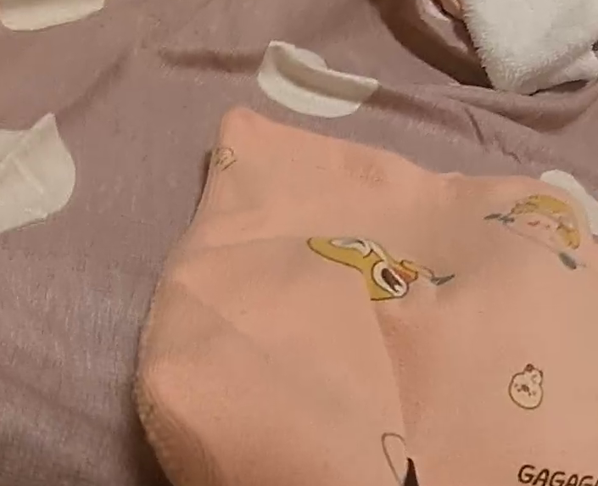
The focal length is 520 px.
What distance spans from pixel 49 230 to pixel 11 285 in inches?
1.00

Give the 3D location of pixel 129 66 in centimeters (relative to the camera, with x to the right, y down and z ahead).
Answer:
(-8.2, -8.7, 23.2)

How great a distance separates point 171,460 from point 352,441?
37 millimetres

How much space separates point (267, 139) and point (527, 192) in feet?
0.35

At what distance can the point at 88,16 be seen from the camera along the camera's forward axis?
0.881ft

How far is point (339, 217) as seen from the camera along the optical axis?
0.584 feet

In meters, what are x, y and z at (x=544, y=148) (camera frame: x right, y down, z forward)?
(0.172, -0.073, 0.339)

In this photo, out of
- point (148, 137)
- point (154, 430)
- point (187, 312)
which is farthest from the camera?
point (148, 137)

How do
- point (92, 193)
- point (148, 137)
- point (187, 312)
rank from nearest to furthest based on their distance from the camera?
point (187, 312), point (92, 193), point (148, 137)

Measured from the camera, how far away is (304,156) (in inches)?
7.71

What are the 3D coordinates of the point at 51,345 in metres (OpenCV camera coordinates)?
(-0.063, 0.023, 0.118)

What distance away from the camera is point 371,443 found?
100 mm

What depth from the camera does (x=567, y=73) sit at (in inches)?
15.38

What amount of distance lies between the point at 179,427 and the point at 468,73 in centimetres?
39.7

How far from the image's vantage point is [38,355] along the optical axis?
115 millimetres

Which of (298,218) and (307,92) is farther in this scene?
(307,92)

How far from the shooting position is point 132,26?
26.2 centimetres

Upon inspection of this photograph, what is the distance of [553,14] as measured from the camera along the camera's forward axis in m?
0.37

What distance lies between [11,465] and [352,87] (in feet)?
0.83

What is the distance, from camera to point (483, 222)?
18.3 centimetres

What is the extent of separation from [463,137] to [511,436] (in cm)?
22.8

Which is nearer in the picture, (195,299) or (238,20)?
(195,299)

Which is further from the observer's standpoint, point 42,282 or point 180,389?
point 42,282
